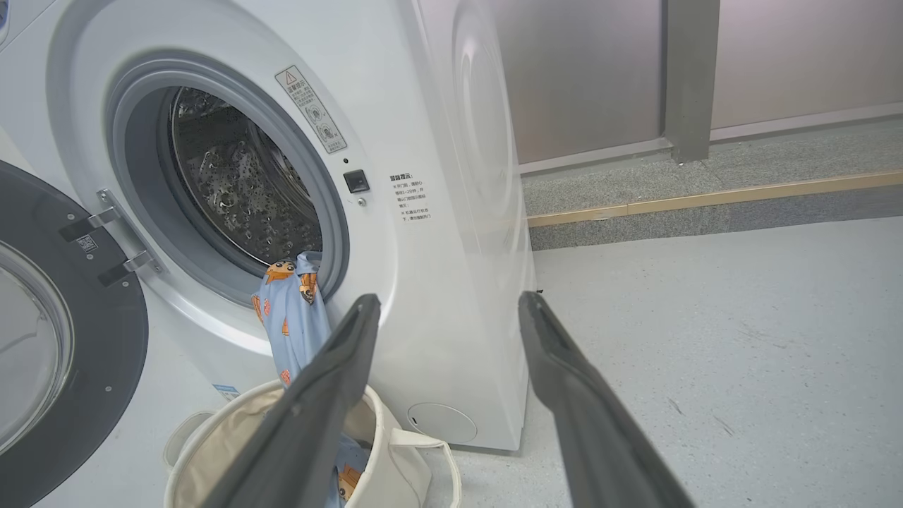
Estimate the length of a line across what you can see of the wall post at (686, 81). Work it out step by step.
Physical size ≈ 13.9 cm
Edges: (661, 81), (714, 82)
Apparent size = √((714 − 661)² + (82 − 81)²) = 53 px
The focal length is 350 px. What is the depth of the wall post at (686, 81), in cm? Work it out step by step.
Depth = focal length × physical size ÷ apparent size = 350 × 13.9 ÷ 53 = 91.8 cm
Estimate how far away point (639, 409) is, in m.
0.570
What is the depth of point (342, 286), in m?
0.458
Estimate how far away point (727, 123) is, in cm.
100.8
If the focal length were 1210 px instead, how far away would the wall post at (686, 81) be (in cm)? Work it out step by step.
Depth = focal length × physical size ÷ apparent size = 1210 × 13.9 ÷ 53 = 317.3 cm
